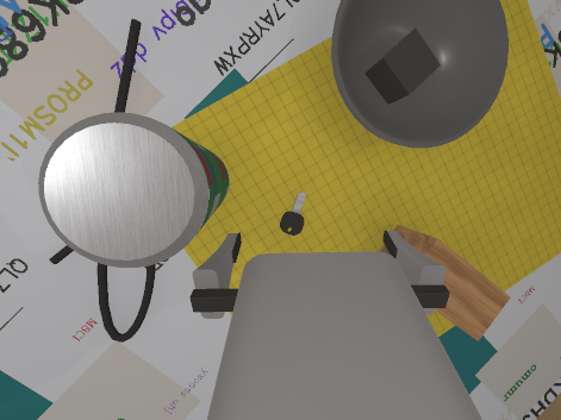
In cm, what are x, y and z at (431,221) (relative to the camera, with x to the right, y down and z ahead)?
(14.2, 1.1, 25.6)

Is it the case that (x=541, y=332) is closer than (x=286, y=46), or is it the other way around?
(x=286, y=46)

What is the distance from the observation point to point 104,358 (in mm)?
241

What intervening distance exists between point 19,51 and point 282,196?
20.7 cm

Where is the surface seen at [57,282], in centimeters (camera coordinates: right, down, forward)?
(-16.8, 5.5, 22.9)

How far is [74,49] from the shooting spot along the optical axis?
0.209 metres

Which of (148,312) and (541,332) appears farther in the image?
(541,332)

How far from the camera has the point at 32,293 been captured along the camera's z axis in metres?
0.228

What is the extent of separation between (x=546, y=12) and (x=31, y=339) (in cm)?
51.4

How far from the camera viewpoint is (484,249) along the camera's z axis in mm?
266

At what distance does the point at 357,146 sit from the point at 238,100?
10.4 centimetres

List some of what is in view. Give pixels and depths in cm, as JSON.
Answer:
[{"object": "key", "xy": [293, 217], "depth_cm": 23.7}, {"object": "block", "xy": [462, 283], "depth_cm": 20.5}, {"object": "can", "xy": [129, 189], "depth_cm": 9.7}, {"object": "bowl", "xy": [449, 91], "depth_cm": 22.5}]

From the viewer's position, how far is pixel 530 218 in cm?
26.8

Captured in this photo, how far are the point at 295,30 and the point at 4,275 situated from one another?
287 mm

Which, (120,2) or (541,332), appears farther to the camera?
(541,332)

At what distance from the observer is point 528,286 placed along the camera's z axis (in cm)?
28.0

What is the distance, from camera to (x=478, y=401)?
29.1cm

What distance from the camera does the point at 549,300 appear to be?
28.5cm
